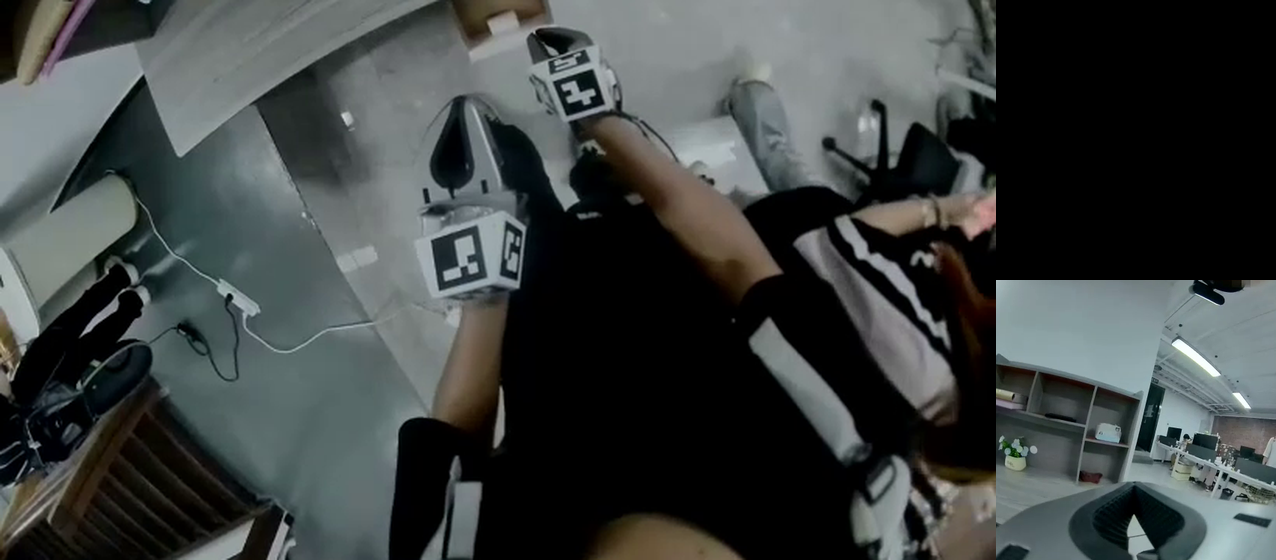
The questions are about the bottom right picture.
Operator: Along the viewing direction, how far away is the white box at (1108, 434) (m)? Digits only.
Robot: 0.597
Operator: From the image, estimate how long the white box at (1108, 434) really is. In m, please. Digits only.
Robot: 0.142
Operator: Planning a pinch grasp: is the white box at (1108, 434) narrower than the 0.05m finger gap? Return a boolean.
Robot: false
